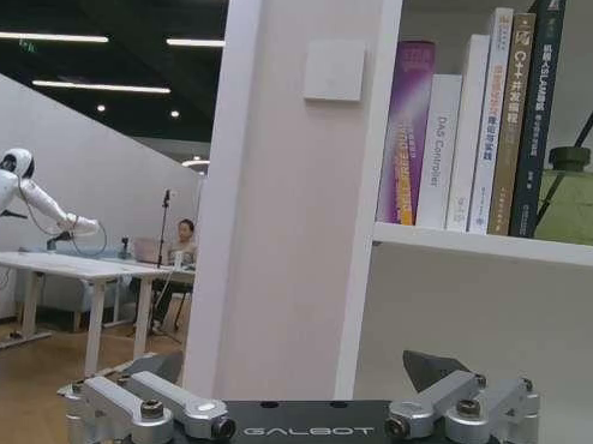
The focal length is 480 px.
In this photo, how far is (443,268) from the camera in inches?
26.82

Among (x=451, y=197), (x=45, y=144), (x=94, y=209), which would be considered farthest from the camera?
(x=94, y=209)

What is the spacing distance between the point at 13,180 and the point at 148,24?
4052 millimetres

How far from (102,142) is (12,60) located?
2469mm

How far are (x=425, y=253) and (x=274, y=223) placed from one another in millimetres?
227

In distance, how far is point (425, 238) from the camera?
46.7 cm

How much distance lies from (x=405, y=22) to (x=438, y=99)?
0.24 meters

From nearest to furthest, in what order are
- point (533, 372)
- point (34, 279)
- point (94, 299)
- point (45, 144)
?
point (533, 372) → point (94, 299) → point (34, 279) → point (45, 144)

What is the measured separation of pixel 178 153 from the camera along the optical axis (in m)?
6.31

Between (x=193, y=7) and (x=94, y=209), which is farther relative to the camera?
(x=193, y=7)

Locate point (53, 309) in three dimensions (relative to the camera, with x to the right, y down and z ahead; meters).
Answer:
(-2.176, 0.776, 4.050)

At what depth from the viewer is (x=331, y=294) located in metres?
0.71

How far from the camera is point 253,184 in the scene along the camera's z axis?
738mm

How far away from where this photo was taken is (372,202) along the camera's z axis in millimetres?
465

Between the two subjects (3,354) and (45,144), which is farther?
(45,144)

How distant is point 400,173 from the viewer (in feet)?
1.72

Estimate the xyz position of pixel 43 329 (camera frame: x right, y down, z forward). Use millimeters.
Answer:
(-2225, 943, 3966)

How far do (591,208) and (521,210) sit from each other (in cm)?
10.6

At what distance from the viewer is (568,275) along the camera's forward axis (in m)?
0.66

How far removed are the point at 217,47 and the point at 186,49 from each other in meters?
0.63

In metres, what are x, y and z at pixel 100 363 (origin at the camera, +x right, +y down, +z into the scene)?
(-1.419, 1.017, 3.269)

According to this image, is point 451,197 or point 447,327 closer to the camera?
point 451,197

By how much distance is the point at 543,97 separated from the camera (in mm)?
503
